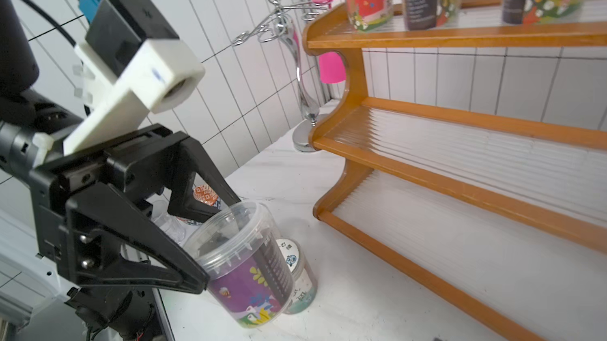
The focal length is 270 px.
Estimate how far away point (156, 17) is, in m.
0.139
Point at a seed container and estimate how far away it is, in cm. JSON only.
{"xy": [246, 262], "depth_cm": 15.4}
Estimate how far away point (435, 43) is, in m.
0.259
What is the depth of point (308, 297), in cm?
43.2
